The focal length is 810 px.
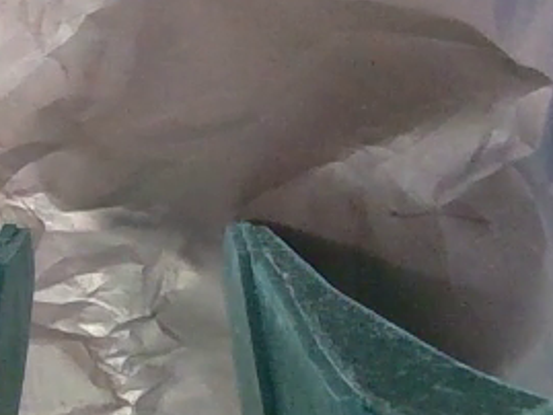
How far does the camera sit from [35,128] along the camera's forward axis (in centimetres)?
15.0

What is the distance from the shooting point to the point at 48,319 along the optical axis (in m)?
0.173

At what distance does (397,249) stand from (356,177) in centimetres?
1.4

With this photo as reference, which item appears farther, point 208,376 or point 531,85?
point 208,376

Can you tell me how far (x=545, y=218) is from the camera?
0.419 ft

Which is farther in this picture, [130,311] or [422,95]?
[130,311]

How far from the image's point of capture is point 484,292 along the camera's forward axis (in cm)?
13.5

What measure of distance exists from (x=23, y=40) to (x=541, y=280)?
98mm

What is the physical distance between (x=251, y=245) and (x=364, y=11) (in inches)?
1.58

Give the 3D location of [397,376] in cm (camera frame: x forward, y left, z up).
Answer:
(8.0, -1.1, -1.6)

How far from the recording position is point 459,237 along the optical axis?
133 millimetres

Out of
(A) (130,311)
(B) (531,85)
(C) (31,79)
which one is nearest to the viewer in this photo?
(B) (531,85)

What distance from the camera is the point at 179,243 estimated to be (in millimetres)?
155

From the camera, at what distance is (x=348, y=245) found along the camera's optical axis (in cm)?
14.1

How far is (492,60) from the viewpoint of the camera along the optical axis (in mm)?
121

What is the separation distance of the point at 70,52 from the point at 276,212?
0.046m

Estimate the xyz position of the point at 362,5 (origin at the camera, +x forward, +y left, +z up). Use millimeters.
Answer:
(121, -13, 30)

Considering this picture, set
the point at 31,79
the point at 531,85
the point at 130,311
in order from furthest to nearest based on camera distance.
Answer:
the point at 130,311, the point at 31,79, the point at 531,85

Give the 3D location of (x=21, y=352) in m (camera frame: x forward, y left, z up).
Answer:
(0.142, 0.046, -0.026)

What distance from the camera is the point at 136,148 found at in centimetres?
14.5

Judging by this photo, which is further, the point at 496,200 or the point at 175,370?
the point at 175,370

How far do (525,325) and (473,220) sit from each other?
1.9 cm

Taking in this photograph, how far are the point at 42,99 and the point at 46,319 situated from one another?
5.3 cm
